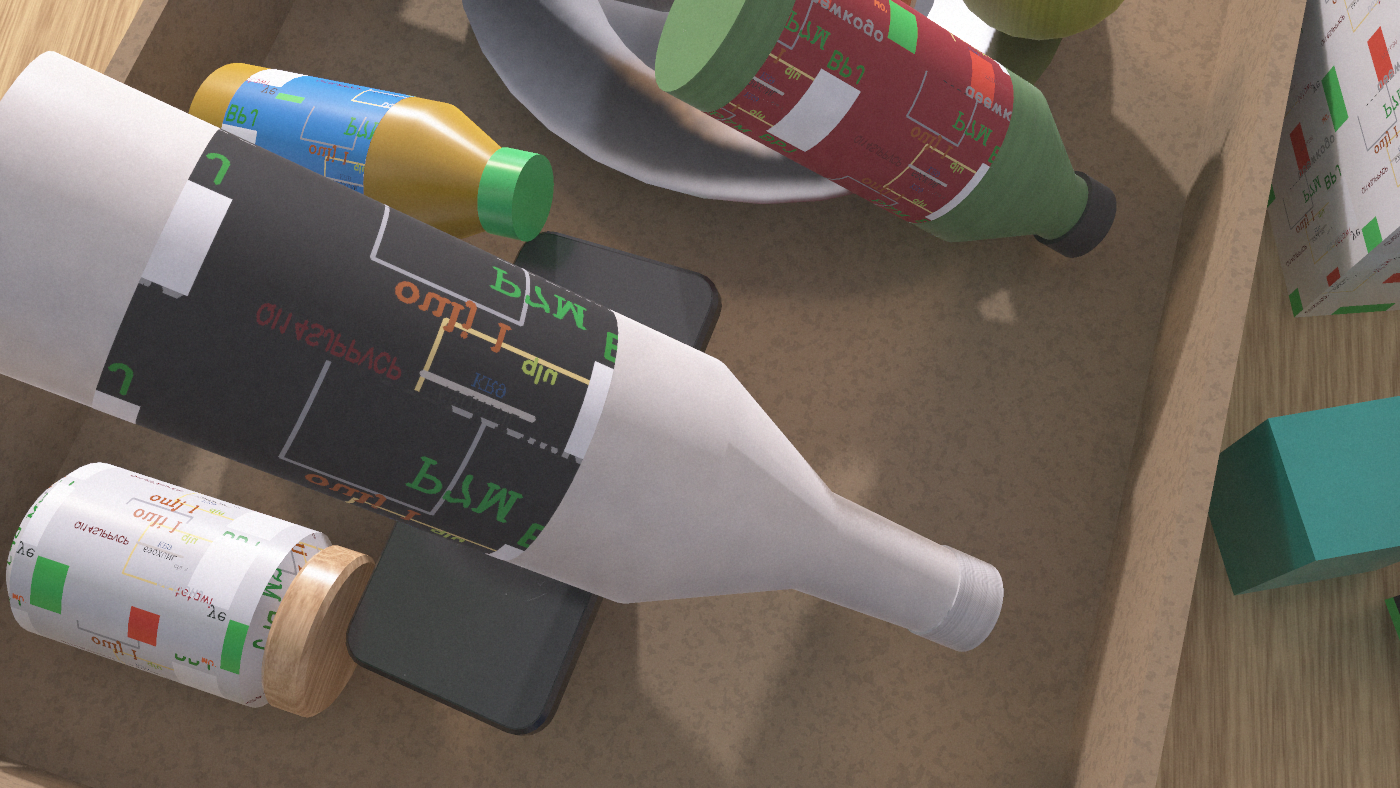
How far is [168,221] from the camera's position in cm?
27.5

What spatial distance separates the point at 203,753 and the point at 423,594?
110 millimetres

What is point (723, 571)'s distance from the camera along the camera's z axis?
1.117 ft

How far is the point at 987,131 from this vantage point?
16.08 inches

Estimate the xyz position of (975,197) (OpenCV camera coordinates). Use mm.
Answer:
(94, -67, 419)

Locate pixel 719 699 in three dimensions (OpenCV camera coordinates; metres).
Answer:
(0.007, 0.108, 0.435)

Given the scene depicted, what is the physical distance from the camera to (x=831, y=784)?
0.425 metres

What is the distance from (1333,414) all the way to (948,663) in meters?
0.152

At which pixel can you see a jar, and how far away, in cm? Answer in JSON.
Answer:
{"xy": [188, 588], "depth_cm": 38.9}

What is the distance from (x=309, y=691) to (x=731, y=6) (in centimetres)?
25.3

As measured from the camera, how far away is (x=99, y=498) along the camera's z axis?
15.91 inches

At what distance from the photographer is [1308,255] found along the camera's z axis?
466 millimetres

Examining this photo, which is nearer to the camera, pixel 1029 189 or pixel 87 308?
pixel 87 308

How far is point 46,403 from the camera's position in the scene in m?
0.446

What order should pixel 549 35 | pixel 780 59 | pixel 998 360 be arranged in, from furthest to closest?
pixel 549 35
pixel 998 360
pixel 780 59

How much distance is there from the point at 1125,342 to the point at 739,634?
0.187 meters

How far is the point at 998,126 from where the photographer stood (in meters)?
0.410

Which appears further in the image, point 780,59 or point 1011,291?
point 1011,291
